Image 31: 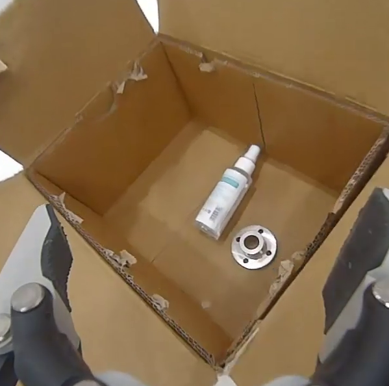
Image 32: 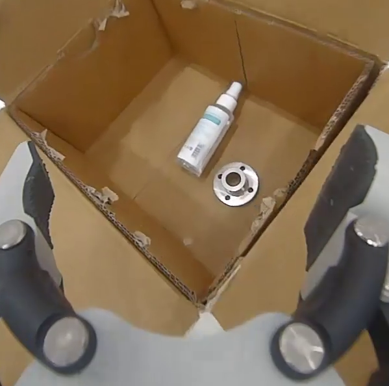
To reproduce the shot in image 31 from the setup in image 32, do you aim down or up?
Up.
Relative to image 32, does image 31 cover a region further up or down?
Up.
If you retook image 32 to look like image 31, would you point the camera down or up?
Up.
